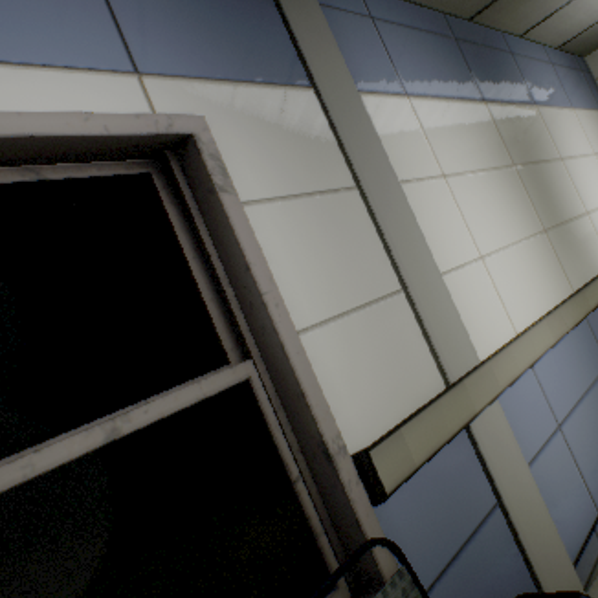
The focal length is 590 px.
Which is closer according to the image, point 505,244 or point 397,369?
point 397,369

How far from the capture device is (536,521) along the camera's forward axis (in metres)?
2.55

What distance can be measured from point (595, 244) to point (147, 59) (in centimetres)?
368

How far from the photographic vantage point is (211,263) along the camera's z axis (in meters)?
2.09

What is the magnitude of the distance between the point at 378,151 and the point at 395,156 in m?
0.17

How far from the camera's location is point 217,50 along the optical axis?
2.31 meters

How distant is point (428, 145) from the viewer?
3.13 meters

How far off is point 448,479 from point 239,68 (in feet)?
6.03

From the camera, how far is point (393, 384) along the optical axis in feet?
7.58

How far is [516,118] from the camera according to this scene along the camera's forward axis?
415 cm

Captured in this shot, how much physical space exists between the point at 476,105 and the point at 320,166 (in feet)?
6.02

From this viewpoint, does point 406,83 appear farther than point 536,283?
No

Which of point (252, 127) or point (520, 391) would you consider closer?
point (252, 127)

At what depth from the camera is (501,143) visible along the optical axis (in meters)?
3.80

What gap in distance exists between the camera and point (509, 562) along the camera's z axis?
239cm

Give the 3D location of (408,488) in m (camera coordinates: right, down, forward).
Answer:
(0.41, 0.69, 2.17)

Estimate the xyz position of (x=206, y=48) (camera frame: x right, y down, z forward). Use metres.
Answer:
(-0.34, -0.96, 2.28)

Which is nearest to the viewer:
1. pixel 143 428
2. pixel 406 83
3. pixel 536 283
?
pixel 143 428

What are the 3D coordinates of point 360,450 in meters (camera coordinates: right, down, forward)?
(0.22, 0.51, 2.04)

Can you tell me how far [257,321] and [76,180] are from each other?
0.72 m

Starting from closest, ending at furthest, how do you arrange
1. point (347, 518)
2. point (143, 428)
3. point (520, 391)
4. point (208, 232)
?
1. point (143, 428)
2. point (347, 518)
3. point (208, 232)
4. point (520, 391)

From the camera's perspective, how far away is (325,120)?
2.61 metres

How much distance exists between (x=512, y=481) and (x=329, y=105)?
1.87 metres
